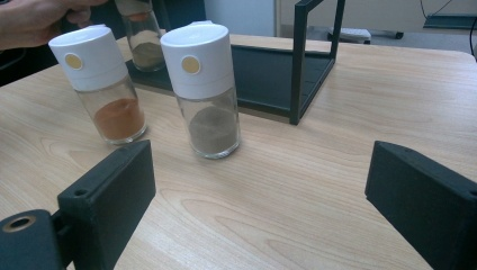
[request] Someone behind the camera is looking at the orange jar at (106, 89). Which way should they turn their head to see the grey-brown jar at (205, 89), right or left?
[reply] Right
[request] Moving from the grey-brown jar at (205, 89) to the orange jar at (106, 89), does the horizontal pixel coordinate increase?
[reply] No
